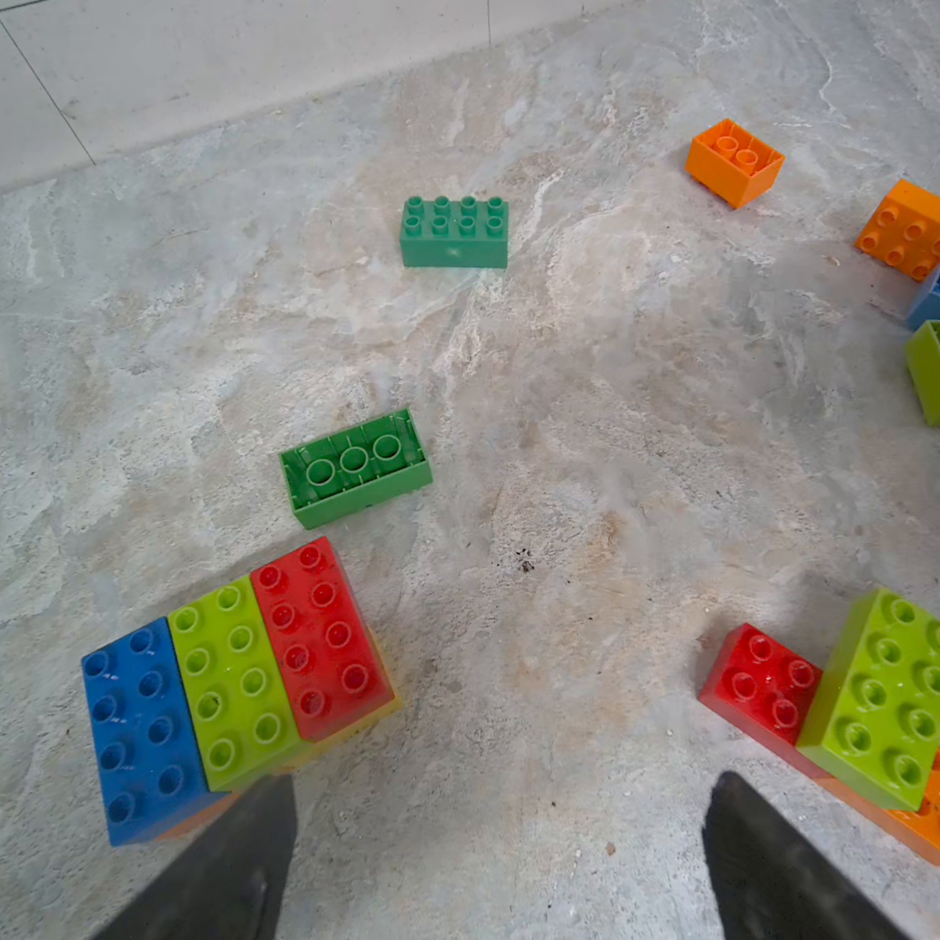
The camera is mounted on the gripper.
An arrow drawn on the photo from the dark green brick at pixel 450,233 to the blue-lime-red block at pixel 152,778 points which way horizontally, right or left? Format: JSON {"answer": "left"}
If the blue-lime-red block at pixel 152,778 were nudged slightly to the left from the camera's view, would the blue-lime-red block at pixel 152,778 and the dark green brick at pixel 450,233 end up further apart or closer together? Format: JSON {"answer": "further apart"}
If the two were slid sideways, each keeping its distance from the camera, until they overlapped in the picture, which of the dark green brick at pixel 450,233 or the blue-lime-red block at pixel 152,778 would be partly hidden? Format: JSON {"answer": "the dark green brick"}
If both were identical tools, which would look smaller to this wrist camera, the dark green brick at pixel 450,233 or the blue-lime-red block at pixel 152,778? Format: JSON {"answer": "the dark green brick"}
